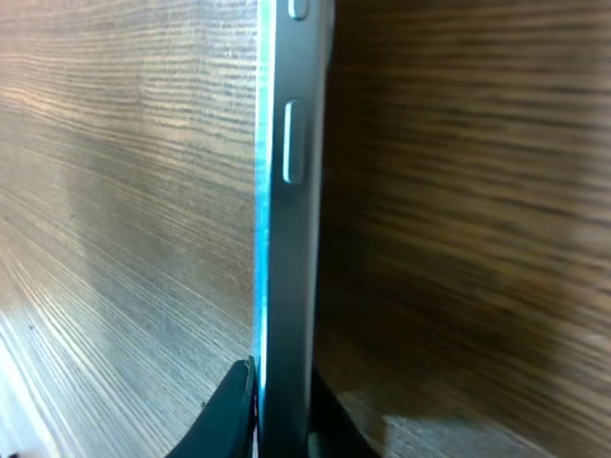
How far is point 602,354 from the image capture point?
79 millimetres

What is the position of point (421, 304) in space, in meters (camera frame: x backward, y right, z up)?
(-0.098, 0.027, -0.018)

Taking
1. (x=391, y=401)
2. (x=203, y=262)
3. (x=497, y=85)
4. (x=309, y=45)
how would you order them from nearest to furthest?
1. (x=309, y=45)
2. (x=497, y=85)
3. (x=391, y=401)
4. (x=203, y=262)

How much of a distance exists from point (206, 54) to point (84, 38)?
100 millimetres

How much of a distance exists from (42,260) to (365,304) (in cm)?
25.4

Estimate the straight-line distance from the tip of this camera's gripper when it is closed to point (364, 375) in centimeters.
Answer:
2.8

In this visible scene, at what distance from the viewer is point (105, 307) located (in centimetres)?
21.2

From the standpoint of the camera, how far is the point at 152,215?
17.1cm

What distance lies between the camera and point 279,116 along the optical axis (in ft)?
0.208

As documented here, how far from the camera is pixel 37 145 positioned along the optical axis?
0.823 feet

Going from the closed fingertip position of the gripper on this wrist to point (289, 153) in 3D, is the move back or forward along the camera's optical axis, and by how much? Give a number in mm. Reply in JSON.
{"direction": "back", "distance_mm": 31}

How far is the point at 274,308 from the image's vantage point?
6.6cm

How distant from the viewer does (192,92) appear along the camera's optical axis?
0.145m

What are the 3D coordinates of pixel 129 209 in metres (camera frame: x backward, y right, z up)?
(-0.183, -0.081, 0.009)

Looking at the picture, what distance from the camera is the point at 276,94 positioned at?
6.3 centimetres

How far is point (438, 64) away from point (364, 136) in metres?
0.023

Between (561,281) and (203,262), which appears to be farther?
(203,262)

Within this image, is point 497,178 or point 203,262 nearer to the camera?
point 497,178

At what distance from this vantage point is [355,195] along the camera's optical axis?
106mm

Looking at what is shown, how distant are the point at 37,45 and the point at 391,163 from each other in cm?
24.6

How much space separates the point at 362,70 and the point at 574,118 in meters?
0.046

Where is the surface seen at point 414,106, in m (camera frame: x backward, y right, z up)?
(-0.094, 0.024, 0.028)

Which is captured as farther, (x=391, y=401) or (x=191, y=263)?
(x=191, y=263)

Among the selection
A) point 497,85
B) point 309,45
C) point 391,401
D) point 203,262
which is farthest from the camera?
point 203,262

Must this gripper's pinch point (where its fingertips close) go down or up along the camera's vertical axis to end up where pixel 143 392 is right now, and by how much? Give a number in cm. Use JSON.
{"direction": "down", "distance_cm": 4.5}

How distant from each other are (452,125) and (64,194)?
0.732 ft

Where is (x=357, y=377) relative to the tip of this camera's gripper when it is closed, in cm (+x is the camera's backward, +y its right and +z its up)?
(-1.8, 2.1, -0.5)
